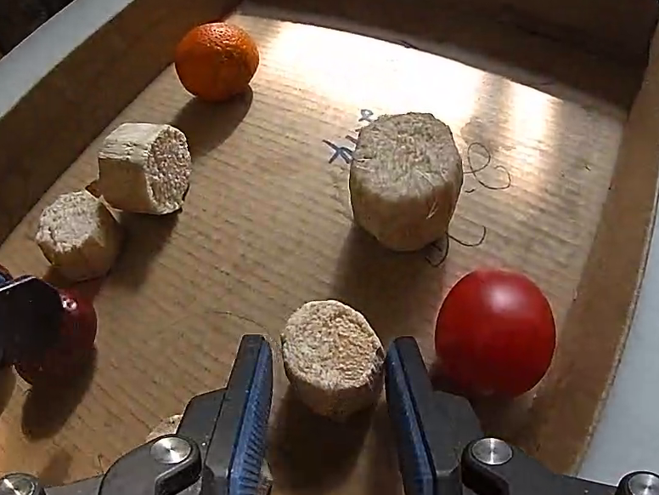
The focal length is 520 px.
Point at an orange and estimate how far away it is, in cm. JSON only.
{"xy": [215, 59], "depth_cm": 18.0}
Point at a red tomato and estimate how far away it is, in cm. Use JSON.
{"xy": [493, 324], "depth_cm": 10.9}
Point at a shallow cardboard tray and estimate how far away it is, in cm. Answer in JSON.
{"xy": [545, 66], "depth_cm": 18.8}
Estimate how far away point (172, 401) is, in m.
0.133
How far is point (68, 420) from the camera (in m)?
0.133
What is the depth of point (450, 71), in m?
0.192
